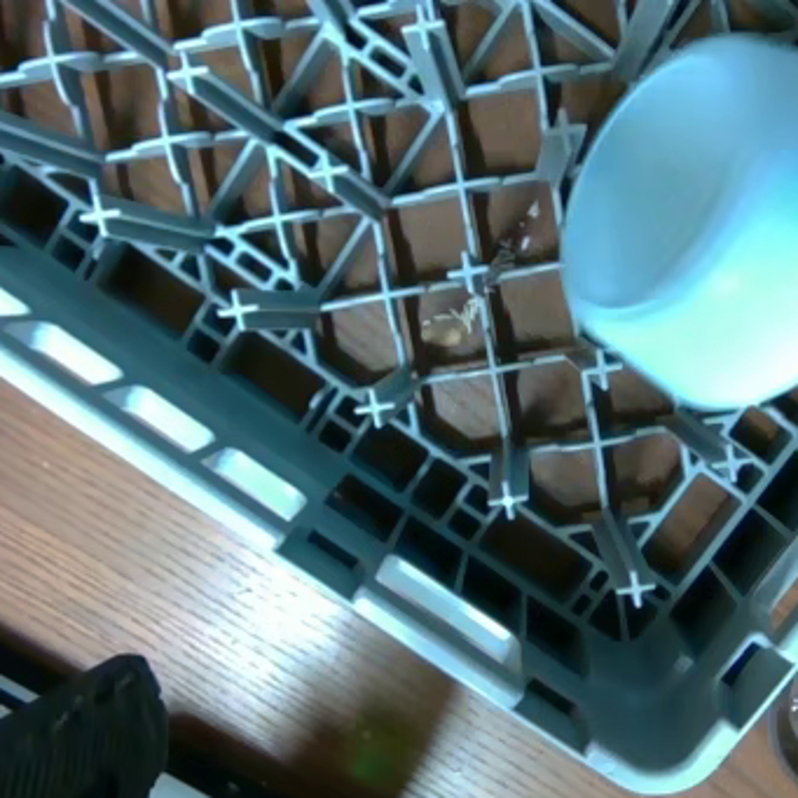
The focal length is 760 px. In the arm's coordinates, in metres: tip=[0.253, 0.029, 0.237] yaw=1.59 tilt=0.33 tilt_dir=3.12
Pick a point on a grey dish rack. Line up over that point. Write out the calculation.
Grey dish rack: at (628, 609)
Spot straight below the gripper: (501, 429)
Error right in the image ≈ 0.057 m
Error up in the image ≈ -0.080 m
Image right, in the arm's axes = (cos(yaw), sin(yaw)) = (cos(1.59), sin(1.59)) = (-0.019, 1.000)
Image up, in the arm's axes = (-sin(yaw), cos(yaw)) = (-1.000, -0.019)
Move = error right × image right + error up × image up = 0.057 × (-0.019, 1.000) + (-0.080) × (-1.000, -0.019) = (0.079, 0.059) m
Goal = tip + move = (0.253, 0.029) + (0.079, 0.059) = (0.332, 0.088) m
Length of the move = √(0.079² + 0.059²) = 0.099 m
Already lined up (within 0.02 m)? 0.099 ≥ 0.02, so no
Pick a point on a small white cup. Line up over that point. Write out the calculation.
Small white cup: at (735, 225)
Spot straight below the gripper: (501, 429)
Error right in the image ≈ 0.067 m
Error up in the image ≈ 0.075 m
Image right, in the arm's axes = (cos(yaw), sin(yaw)) = (cos(1.59), sin(1.59)) = (-0.019, 1.000)
Image up, in the arm's axes = (-sin(yaw), cos(yaw)) = (-1.000, -0.019)
Move = error right × image right + error up × image up = 0.067 × (-0.019, 1.000) + 0.075 × (-1.000, -0.019) = (-0.076, 0.066) m
Goal = tip + move = (0.253, 0.029) + (-0.076, 0.066) = (0.177, 0.095) m
Length of the move = √((-0.076)² + 0.066²) = 0.101 m
Already lined up (within 0.02 m)? 0.101 ≥ 0.02, so no
